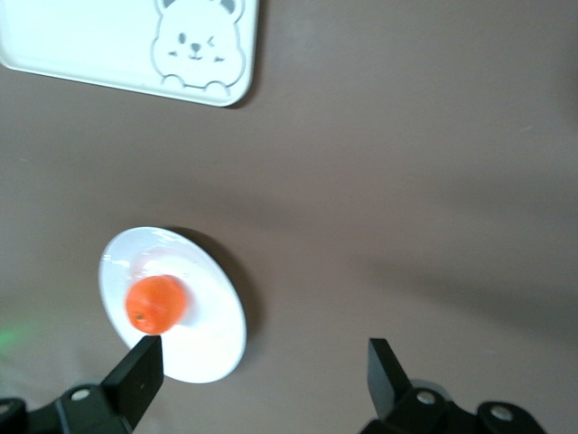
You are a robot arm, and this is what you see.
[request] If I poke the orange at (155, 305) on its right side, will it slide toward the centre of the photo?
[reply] No.
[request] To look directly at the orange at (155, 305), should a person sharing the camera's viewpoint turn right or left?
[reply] Left.
